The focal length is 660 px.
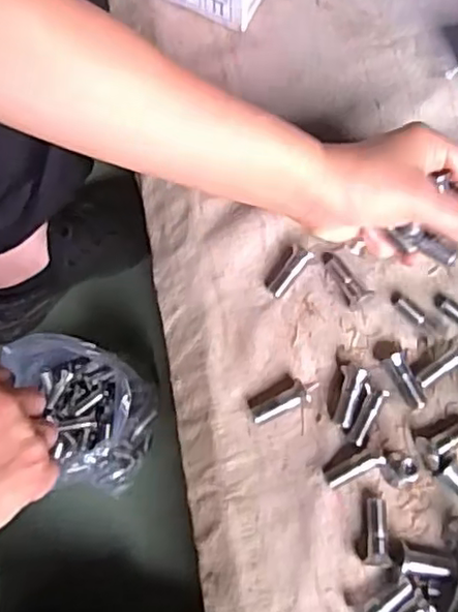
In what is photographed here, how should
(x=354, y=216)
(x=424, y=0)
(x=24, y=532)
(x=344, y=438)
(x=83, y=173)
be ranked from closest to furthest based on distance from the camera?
(x=354, y=216)
(x=344, y=438)
(x=424, y=0)
(x=83, y=173)
(x=24, y=532)

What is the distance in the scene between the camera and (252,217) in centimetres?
42.9

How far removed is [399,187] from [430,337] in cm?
11.2

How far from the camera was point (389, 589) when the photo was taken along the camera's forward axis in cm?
37.1

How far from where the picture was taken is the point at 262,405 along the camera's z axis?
0.398 m

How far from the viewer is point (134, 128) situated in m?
0.331

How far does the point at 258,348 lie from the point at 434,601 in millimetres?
168

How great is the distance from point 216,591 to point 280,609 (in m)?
0.042

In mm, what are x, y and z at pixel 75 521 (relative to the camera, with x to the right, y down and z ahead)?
(-146, 205, 680)

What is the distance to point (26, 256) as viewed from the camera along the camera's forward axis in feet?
2.132

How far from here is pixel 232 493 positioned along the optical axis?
39.4cm

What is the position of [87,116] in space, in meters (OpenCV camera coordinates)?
(-0.071, -0.095, 0.327)

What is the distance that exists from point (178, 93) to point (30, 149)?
8.23 inches

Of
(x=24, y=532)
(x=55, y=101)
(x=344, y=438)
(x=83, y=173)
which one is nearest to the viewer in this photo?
(x=55, y=101)

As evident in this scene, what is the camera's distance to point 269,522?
15.33 inches

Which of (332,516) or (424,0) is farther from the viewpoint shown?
(424,0)

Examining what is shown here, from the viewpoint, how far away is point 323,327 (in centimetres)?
41.8

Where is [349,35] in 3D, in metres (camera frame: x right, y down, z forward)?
(0.091, -0.205, 0.472)

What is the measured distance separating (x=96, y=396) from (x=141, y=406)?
43 millimetres

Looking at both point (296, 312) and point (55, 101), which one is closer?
point (55, 101)

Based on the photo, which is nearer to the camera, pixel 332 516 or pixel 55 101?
pixel 55 101

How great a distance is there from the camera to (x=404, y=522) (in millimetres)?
385

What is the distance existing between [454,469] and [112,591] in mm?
379
